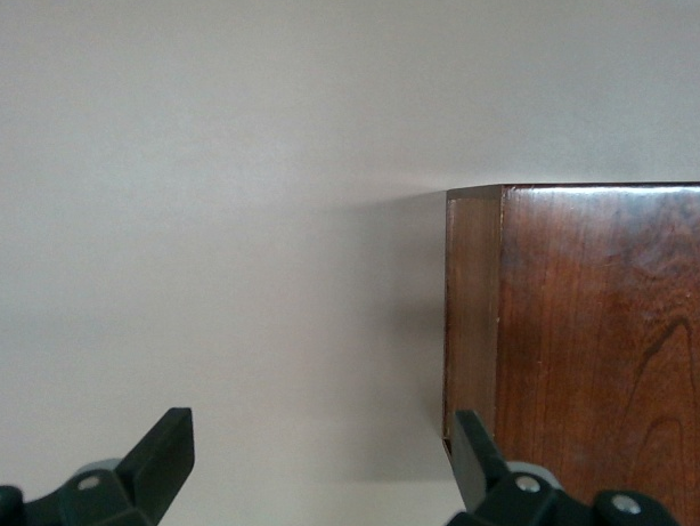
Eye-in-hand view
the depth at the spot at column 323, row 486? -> 62.7 cm, roughly.
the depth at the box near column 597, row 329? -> 37.6 cm, roughly.
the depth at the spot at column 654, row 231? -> 36.4 cm, roughly.
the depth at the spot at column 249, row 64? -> 55.0 cm, roughly.
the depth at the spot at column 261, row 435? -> 61.6 cm, roughly.
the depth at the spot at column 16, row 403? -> 61.1 cm, roughly.
